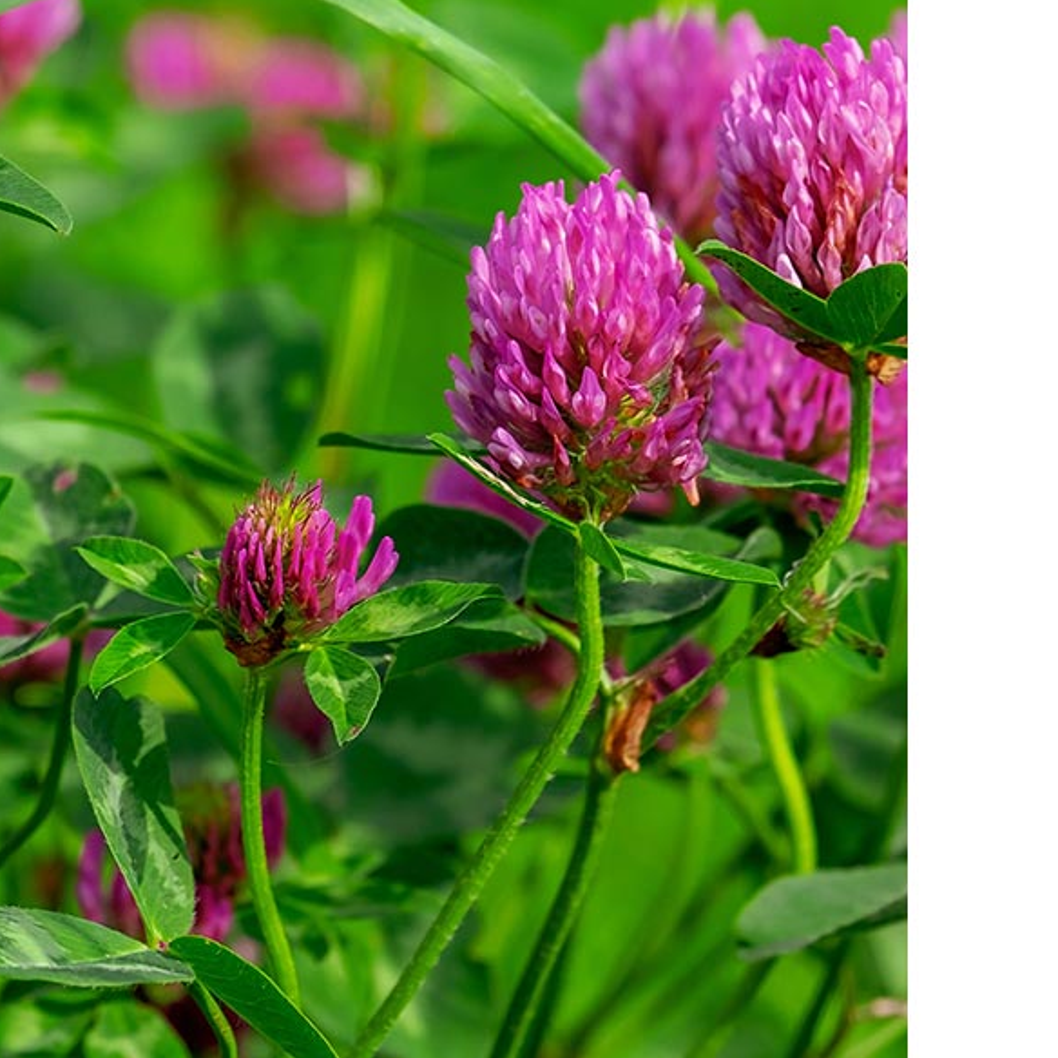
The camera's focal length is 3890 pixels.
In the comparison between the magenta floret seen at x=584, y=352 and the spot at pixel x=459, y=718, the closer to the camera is the magenta floret seen at x=584, y=352.
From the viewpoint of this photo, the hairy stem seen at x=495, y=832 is thirty-four centimetres away.
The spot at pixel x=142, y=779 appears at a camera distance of thirty-six centimetres.
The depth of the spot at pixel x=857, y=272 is thirty-four centimetres.
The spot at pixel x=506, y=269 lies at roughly thirty-three centimetres from the camera.
